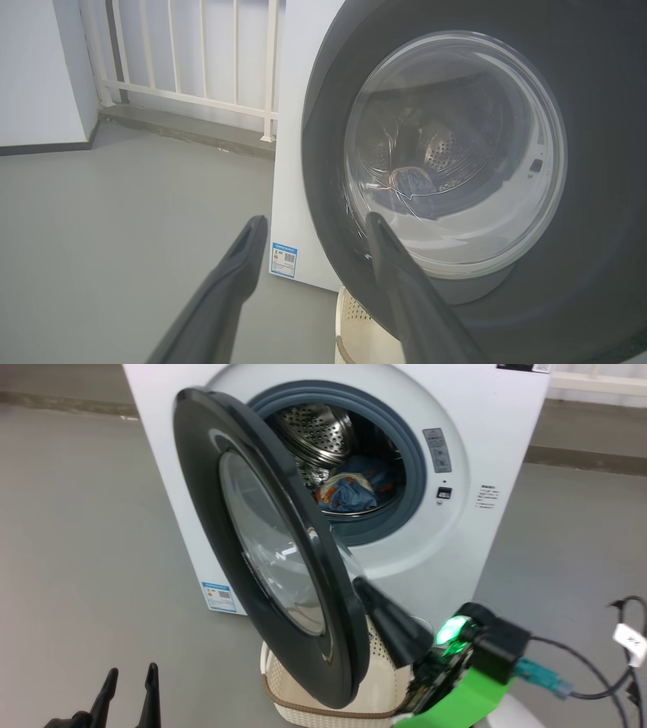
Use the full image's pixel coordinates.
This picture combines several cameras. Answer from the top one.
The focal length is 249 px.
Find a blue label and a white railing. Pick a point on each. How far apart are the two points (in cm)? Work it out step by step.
Blue label: pixel (283, 258), depth ≈ 62.9 cm
White railing: pixel (202, 56), depth ≈ 111.6 cm
Gap across the image ≈ 88.2 cm
Depth gap = 111.6 - 62.9 = 48.7 cm
Total distance = sqrt(gap across the image^2 + depth gap^2) = sqrt(88.2^2 + 48.7^2) = 100.8 cm
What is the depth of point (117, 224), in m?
0.763
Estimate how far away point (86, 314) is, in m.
0.515
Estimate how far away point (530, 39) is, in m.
0.314
